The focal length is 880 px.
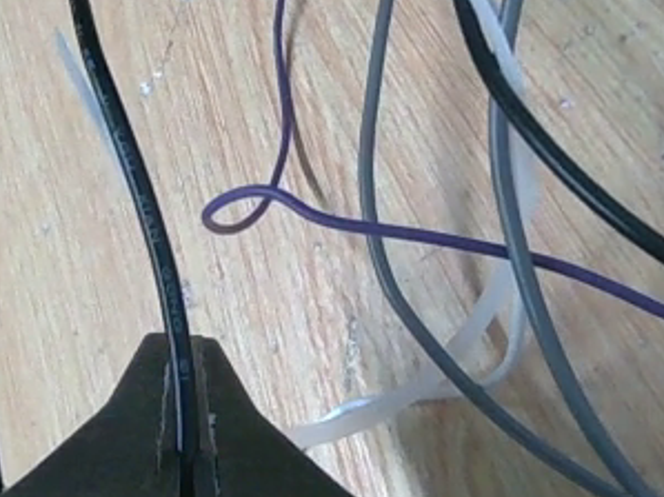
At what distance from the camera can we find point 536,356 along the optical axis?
0.16 meters

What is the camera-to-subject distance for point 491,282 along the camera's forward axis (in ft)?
0.54

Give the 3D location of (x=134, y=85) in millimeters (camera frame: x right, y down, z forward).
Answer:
(-54, -44, 232)

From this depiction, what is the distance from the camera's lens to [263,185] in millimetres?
199

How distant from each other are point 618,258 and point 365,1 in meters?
0.08

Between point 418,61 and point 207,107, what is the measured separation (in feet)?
0.19

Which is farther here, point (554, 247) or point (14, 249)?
point (14, 249)

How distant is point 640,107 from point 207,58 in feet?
0.35

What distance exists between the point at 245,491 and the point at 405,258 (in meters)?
0.10

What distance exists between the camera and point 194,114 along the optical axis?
21.7 cm

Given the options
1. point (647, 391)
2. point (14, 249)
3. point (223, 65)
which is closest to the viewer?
point (647, 391)

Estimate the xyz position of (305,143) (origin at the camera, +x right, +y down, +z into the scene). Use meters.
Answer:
(-0.006, -0.023, 0.194)

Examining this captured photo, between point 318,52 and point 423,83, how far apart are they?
29 millimetres

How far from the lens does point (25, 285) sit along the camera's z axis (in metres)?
0.24

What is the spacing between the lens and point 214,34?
21.9 centimetres

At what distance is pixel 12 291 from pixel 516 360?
15.3cm

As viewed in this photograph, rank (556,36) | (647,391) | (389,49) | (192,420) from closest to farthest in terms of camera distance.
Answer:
(192,420) → (647,391) → (556,36) → (389,49)

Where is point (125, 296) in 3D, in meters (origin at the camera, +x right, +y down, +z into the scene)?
(-0.053, 0.012, 0.217)

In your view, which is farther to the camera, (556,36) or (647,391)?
(556,36)

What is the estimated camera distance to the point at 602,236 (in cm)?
15.4

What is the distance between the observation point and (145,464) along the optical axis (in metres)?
0.09

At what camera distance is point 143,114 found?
0.748 ft

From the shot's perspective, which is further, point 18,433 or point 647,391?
point 18,433
